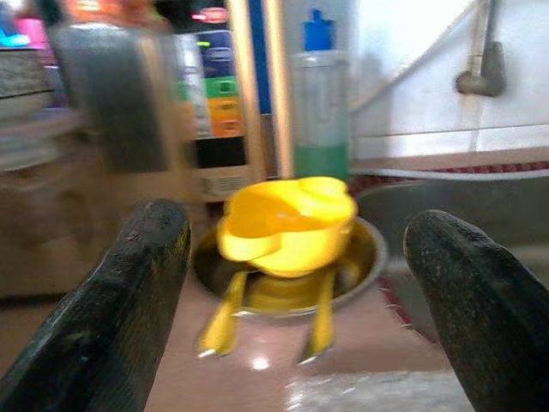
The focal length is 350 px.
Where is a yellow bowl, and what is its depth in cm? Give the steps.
Location: (283, 233)
Edge pixels: (217, 235), (352, 222)
Size in the image = √((352 - 217)² + (235 - 222)²) = 136 px
True size ≈ 10.6 cm
Depth = focal length × true size / size in the image = 350 × 10.6 / 136 = 27.3 cm
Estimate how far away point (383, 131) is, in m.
0.553
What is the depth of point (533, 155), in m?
0.535
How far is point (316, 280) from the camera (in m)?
0.282
